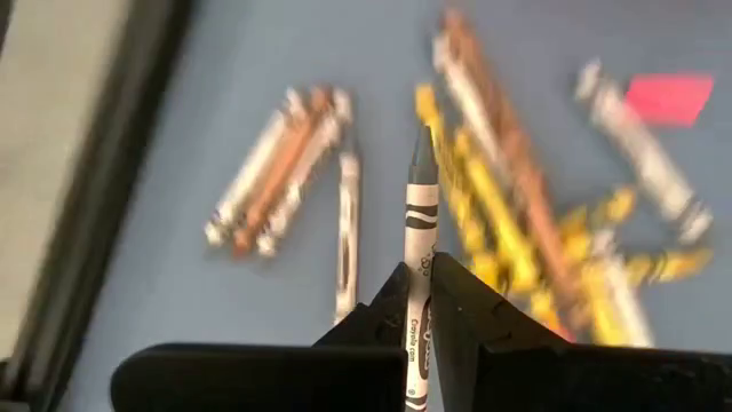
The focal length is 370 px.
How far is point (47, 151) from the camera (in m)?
0.186
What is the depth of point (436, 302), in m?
0.080
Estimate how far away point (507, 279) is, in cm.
15.5
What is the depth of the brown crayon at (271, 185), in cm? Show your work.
Actual size ~ 8.5 cm
Edges: (236, 253), (323, 88)
Size in pixels = sqrt((323 - 236)**2 + (253 - 88)**2) = 187 px
Depth = focal length * actual size / size in pixels = 370 * 8.5 / 187 = 16.8 cm
